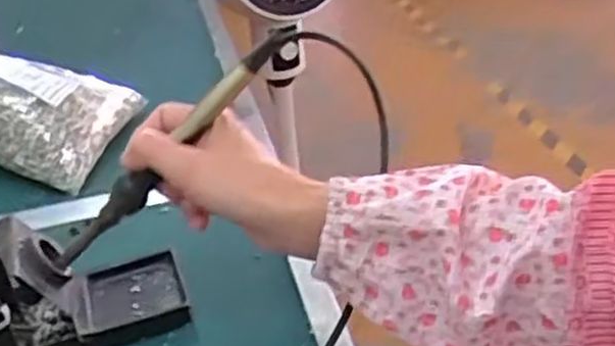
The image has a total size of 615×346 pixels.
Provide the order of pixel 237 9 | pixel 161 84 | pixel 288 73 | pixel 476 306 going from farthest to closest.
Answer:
pixel 288 73 > pixel 237 9 > pixel 161 84 > pixel 476 306

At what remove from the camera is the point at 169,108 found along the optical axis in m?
0.483

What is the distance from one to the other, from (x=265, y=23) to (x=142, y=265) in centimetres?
83.4

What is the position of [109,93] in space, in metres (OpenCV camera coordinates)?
(-0.181, -0.073, 0.719)

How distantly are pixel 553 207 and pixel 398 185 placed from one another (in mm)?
83

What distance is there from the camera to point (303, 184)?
0.434 metres

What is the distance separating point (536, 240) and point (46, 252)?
0.293 metres

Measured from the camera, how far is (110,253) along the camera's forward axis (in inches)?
22.09

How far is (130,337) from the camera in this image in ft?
1.627

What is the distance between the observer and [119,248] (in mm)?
562

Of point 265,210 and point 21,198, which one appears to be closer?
point 265,210

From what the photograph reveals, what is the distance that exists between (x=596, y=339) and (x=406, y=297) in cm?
9.9

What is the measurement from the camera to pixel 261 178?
429 mm

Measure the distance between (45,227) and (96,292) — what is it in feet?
0.354

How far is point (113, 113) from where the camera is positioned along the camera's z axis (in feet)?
2.307

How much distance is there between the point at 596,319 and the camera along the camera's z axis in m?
0.403

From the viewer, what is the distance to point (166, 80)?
1.146 m

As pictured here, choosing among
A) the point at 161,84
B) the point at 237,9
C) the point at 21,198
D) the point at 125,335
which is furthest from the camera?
the point at 237,9

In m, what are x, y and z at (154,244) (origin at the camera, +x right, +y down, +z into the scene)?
(-0.109, 0.051, 0.562)

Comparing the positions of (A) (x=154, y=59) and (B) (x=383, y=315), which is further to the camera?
(A) (x=154, y=59)

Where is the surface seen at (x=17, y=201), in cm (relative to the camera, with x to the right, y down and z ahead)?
(-24.0, 2.4, 65.5)

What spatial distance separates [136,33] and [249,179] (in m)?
0.902
